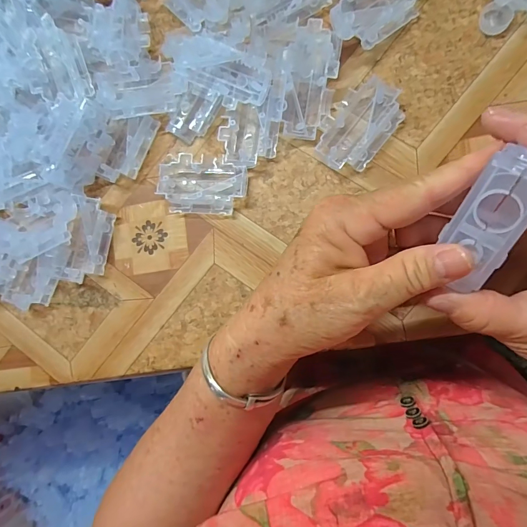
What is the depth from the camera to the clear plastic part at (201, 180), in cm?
28.7
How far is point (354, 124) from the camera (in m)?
0.262
